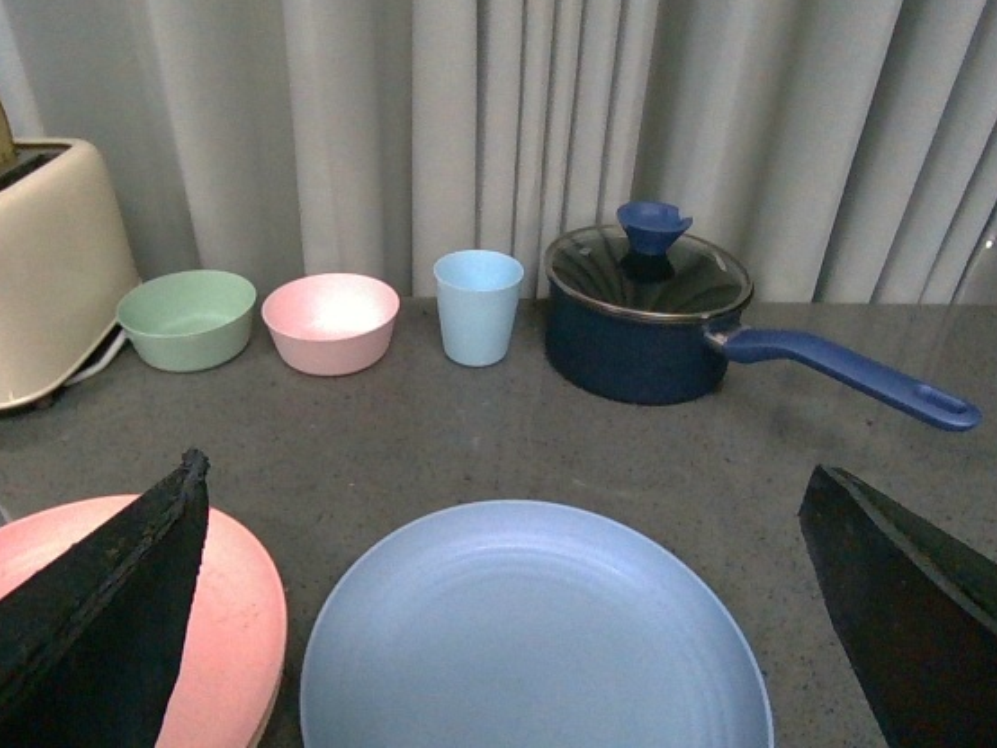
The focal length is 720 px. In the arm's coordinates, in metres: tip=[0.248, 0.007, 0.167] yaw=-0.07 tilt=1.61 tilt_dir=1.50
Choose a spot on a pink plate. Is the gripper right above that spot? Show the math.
Pink plate: pixel (240, 614)
Where the gripper would land: below the picture
Error right in the picture ≈ -0.121 m
Error up in the picture ≈ 0.185 m
Picture right, in the arm's axes = (cos(yaw), sin(yaw)) = (cos(-0.07), sin(-0.07)) = (0.998, -0.070)
Picture up, in the arm's axes = (-sin(yaw), cos(yaw)) = (0.070, 0.998)
Move = error right · picture right + error up · picture up = -0.121 · (0.998, -0.070) + 0.185 · (0.070, 0.998) = (-0.108, 0.193) m
Goal = tip + move = (0.248, 0.007) + (-0.108, 0.193) = (0.140, 0.200) m
Length of the move = √((-0.108)² + 0.193²) = 0.221 m
Lined up (within 0.02 m)? 0.221 ≥ 0.02, so no
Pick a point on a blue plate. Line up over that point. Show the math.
Blue plate: pixel (537, 632)
Where the gripper would land: below the picture
Error right in the picture ≈ 0.037 m
Error up in the picture ≈ 0.186 m
Picture right, in the arm's axes = (cos(yaw), sin(yaw)) = (cos(-0.07), sin(-0.07)) = (0.998, -0.070)
Picture up, in the arm's axes = (-sin(yaw), cos(yaw)) = (0.070, 0.998)
Move = error right · picture right + error up · picture up = 0.037 · (0.998, -0.070) + 0.186 · (0.070, 0.998) = (0.050, 0.183) m
Goal = tip + move = (0.248, 0.007) + (0.050, 0.183) = (0.298, 0.190) m
Length of the move = √(0.050² + 0.183²) = 0.190 m
Already lined up (within 0.02 m)? 0.190 ≥ 0.02, so no
